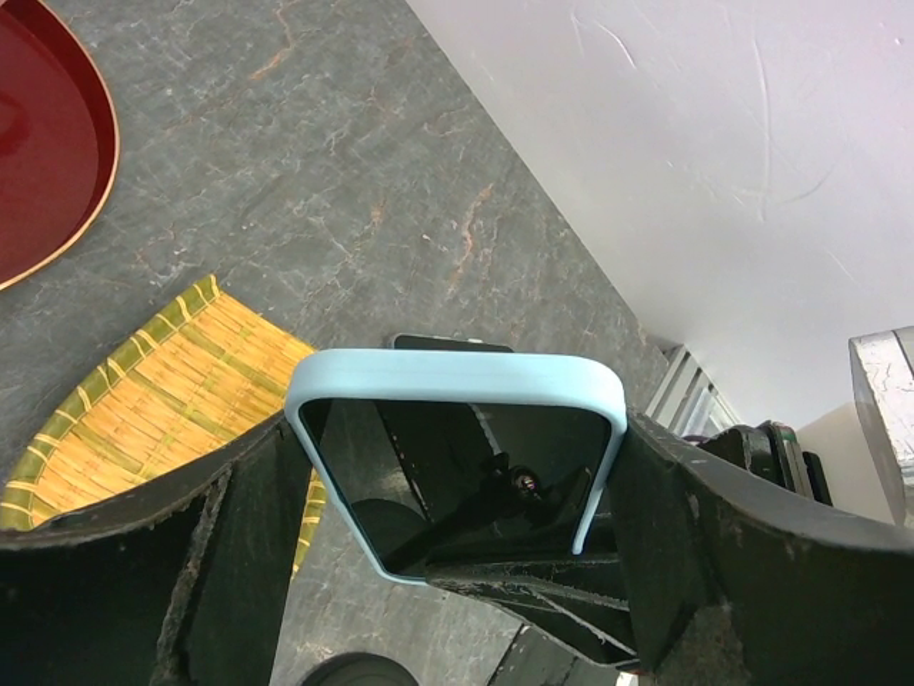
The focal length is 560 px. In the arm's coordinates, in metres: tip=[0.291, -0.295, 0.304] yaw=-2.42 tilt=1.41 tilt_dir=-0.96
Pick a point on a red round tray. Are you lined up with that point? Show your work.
Red round tray: pixel (59, 125)
Going straight down, the gripper lands at: (458, 414)
Gap right in the picture ≈ -0.165 m
Gap up in the picture ≈ 0.271 m
Picture right, in the arm's axes = (cos(yaw), sin(yaw)) = (cos(-2.42), sin(-2.42)) = (-0.751, -0.661)
Picture up, in the arm's axes = (-sin(yaw), cos(yaw)) = (0.661, -0.751)
Move = gap right · picture right + gap up · picture up = -0.165 · (-0.751, -0.661) + 0.271 · (0.661, -0.751) = (0.303, -0.094) m
New position = tip + move = (0.291, -0.295) + (0.303, -0.094) = (0.594, -0.389) m
Length of the move = √(0.303² + (-0.094)²) = 0.317 m
Lined up (within 0.02 m)? 0.317 ≥ 0.02, so no
